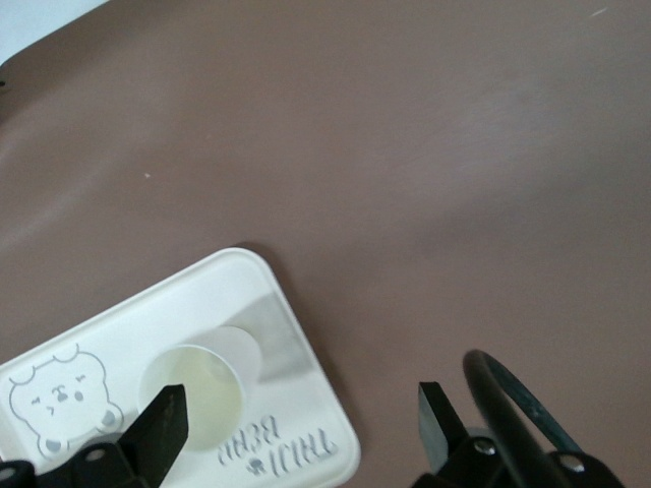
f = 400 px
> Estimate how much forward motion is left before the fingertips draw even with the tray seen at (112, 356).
18.5 cm
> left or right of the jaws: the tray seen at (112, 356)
Left
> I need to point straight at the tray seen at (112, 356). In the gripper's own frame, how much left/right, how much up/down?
18.2 cm left, then 6.2 cm down
